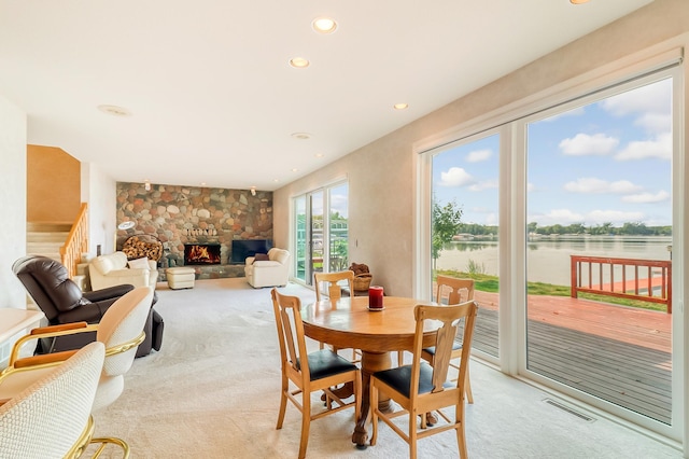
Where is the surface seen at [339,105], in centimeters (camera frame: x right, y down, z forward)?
(-5, -133, 354)

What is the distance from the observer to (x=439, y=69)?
276 centimetres

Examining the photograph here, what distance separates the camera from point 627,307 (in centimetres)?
224

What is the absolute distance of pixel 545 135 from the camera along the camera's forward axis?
8.86ft

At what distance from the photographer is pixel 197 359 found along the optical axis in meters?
3.31

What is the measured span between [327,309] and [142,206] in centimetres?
851

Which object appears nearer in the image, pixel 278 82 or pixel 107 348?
pixel 107 348

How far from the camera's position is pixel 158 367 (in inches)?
121

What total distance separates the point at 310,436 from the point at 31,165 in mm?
8911

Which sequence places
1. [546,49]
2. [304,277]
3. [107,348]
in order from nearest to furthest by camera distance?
1. [107,348]
2. [546,49]
3. [304,277]

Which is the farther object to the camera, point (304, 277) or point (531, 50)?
point (304, 277)

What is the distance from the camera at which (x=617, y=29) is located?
213 centimetres

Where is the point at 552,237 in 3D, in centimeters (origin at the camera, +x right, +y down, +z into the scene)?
(167, 6, 265)

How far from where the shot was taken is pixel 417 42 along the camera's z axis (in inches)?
93.3

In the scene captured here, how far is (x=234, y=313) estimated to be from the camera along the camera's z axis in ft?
17.1

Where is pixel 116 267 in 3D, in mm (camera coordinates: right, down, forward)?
(-4204, 706, 6129)

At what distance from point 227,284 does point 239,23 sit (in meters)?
6.87

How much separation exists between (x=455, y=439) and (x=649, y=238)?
173 cm

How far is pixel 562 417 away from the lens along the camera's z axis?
7.22 ft

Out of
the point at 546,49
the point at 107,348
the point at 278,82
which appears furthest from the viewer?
the point at 278,82

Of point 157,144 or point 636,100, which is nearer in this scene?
point 636,100

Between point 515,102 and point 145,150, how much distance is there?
5.36m

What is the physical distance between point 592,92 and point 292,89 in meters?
2.41
